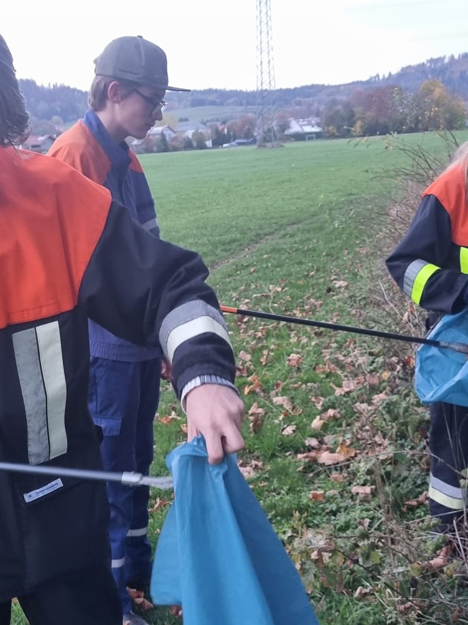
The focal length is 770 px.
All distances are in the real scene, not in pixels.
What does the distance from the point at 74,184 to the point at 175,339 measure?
1.60ft

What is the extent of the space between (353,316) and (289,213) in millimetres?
12036

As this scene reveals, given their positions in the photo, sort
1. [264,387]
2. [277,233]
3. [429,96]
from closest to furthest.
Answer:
[264,387] < [429,96] < [277,233]

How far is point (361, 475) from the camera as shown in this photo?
184 inches

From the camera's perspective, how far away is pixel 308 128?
63.1 m

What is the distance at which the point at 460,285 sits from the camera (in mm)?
3496

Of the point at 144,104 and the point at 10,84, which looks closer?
the point at 10,84

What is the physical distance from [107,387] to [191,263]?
1.31m

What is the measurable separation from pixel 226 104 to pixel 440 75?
6577 cm

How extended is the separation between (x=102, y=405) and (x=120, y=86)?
1334mm

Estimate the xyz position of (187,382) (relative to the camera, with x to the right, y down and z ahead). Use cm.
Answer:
(-11, 17, 188)

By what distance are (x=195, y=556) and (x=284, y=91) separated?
64.8m

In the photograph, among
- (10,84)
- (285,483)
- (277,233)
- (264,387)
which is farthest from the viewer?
(277,233)

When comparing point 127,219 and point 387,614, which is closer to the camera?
point 127,219

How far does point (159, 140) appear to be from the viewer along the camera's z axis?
66.4m

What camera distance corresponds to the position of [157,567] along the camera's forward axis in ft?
6.68

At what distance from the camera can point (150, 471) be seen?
16.5ft

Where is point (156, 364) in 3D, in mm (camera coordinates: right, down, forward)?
(-342, 230, 3400)

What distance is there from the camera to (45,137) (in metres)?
4.52

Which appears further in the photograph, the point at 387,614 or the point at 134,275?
the point at 387,614

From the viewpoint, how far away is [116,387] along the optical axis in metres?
3.23

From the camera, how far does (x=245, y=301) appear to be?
1050 centimetres

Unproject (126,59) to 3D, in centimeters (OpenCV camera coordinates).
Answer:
(-45, -103, 339)
